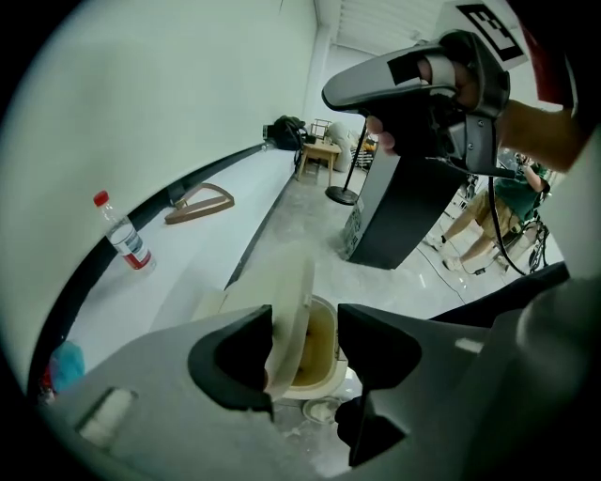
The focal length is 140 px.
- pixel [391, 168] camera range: 51.8 cm.
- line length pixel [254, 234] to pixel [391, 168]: 88.1 cm.
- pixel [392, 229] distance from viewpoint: 67.2 cm.
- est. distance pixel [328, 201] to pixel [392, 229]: 86.3 cm.
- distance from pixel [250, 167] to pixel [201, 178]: 33.1 cm.
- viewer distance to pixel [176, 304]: 27.1 cm.
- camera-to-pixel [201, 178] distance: 60.6 cm.
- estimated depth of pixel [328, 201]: 143.9 cm.
